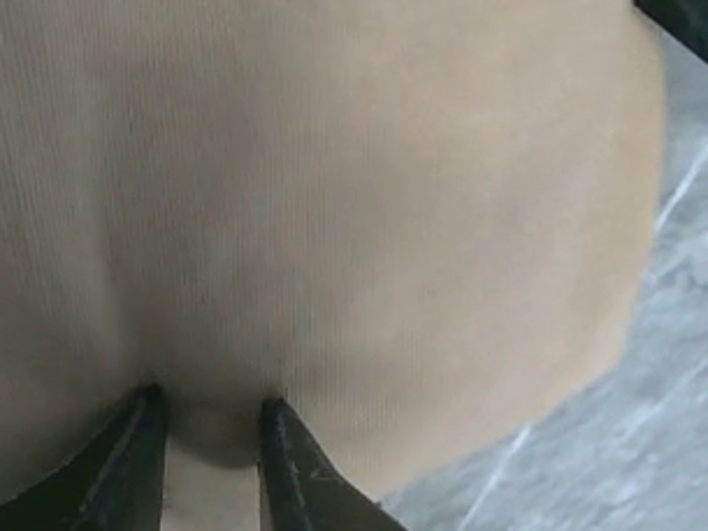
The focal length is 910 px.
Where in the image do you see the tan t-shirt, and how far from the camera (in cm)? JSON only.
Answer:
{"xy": [91, 52], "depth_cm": 10.4}

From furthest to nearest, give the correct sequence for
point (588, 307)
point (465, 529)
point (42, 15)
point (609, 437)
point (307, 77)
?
point (609, 437) → point (465, 529) → point (588, 307) → point (307, 77) → point (42, 15)

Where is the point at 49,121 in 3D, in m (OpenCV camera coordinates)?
(-0.036, -0.017, 0.105)

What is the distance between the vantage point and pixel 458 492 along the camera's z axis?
255mm

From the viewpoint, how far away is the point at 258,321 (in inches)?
5.44

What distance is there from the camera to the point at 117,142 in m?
0.112

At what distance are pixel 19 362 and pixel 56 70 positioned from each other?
0.040 m

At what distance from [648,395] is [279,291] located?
199 mm

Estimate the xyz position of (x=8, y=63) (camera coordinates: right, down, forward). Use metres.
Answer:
(-0.038, -0.022, 0.098)

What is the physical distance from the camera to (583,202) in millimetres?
167

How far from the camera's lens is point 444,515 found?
256 millimetres

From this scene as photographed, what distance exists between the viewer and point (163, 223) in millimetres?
122

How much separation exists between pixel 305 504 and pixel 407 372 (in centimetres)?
6.6

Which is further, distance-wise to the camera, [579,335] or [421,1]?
[579,335]

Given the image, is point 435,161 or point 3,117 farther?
point 435,161

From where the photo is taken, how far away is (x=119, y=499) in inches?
4.23

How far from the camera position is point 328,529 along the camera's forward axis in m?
0.091

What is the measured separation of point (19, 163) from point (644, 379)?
233 millimetres
